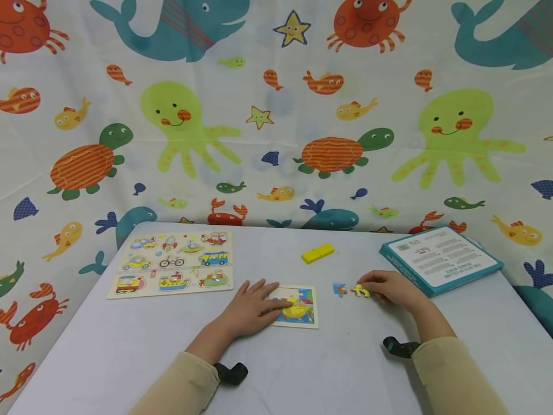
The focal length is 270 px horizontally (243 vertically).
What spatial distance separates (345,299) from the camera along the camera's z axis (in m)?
0.638

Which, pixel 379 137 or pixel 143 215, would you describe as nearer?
pixel 379 137

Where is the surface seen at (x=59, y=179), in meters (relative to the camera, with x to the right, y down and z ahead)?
(-0.483, -0.070, 0.564)

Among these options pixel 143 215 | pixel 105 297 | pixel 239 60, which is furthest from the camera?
pixel 143 215

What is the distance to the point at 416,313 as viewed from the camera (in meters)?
0.541

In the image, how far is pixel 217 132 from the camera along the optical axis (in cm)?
65.6

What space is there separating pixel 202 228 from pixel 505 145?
2.562 ft

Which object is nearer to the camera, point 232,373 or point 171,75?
point 232,373

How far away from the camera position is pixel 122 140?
63.6 cm

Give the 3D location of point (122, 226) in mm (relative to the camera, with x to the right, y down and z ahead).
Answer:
(-456, 62, 762)

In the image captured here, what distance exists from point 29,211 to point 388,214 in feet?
2.910

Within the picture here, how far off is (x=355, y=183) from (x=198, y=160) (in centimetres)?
43.3

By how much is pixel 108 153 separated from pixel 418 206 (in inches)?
32.95

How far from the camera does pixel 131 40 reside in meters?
0.508

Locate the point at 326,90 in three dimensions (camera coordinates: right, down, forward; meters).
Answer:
(0.104, -0.274, 0.581)

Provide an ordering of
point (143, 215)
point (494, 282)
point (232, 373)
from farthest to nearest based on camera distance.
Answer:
1. point (143, 215)
2. point (494, 282)
3. point (232, 373)

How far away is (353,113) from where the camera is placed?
2.020 ft

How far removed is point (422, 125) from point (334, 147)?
194mm

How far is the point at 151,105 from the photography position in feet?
1.964

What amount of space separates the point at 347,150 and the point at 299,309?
435 mm

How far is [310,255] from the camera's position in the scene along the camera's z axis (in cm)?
72.8

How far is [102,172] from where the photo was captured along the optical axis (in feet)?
2.111

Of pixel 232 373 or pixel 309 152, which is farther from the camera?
pixel 309 152
